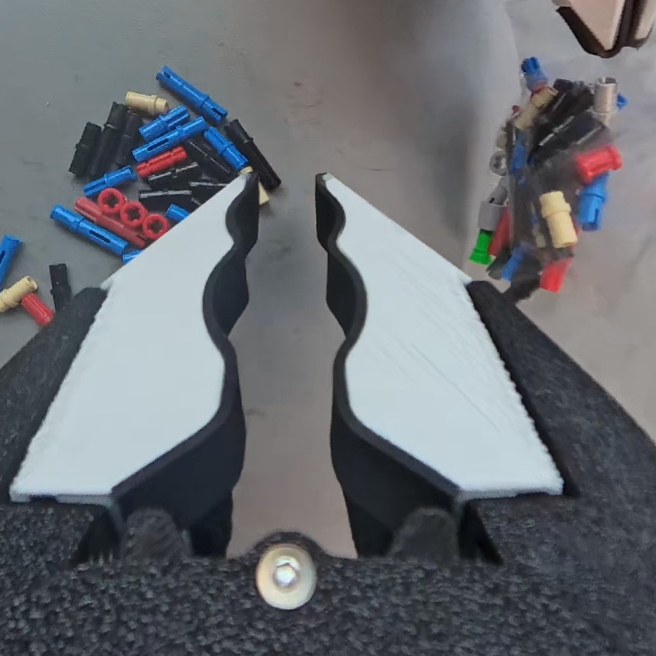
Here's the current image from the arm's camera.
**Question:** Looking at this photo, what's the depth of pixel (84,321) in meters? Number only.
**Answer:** 0.086

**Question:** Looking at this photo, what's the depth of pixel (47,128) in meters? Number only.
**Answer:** 0.147

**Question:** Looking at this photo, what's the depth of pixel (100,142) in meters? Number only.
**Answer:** 0.147

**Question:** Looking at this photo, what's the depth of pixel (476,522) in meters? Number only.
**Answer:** 0.068

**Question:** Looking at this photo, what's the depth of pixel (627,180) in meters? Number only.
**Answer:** 0.177

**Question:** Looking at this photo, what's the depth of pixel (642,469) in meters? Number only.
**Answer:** 0.073

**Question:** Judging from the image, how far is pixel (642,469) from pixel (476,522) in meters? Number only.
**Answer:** 0.023

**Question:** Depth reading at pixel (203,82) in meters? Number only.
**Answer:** 0.152

